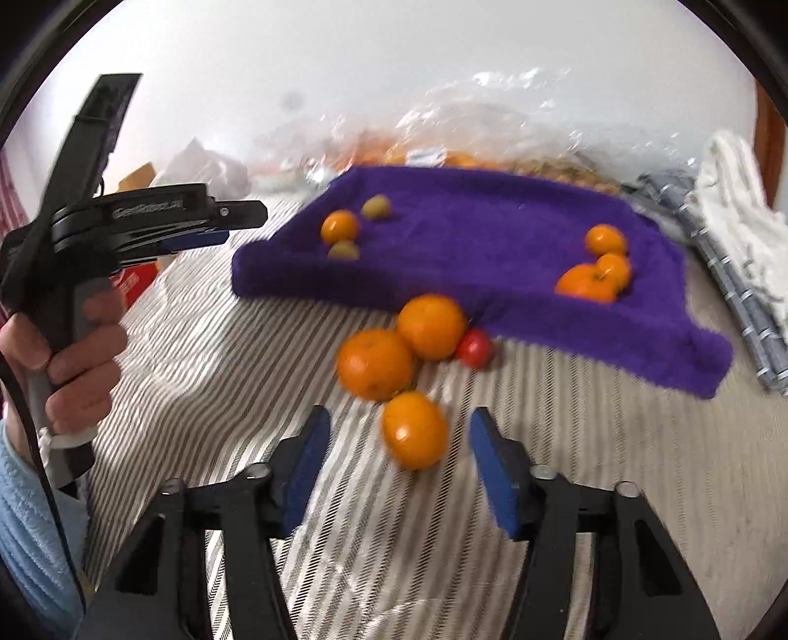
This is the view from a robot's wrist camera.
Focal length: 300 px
Do you think the striped bedcover at column 392, row 552 or the large orange at column 431, row 323 is closer to the camera?
The striped bedcover
Estimate the camera's range to the small orange at column 414, row 425. Round it.
About 0.13 m
What would you say the width of the small orange at column 414, row 425 is? Round it.
About 0.03 m
0.02 m wide hole, the large orange at column 431, row 323 pass or not
No
Work out how far the small orange at column 414, row 425 is from the large orange at column 431, row 323. Round it.
About 0.06 m
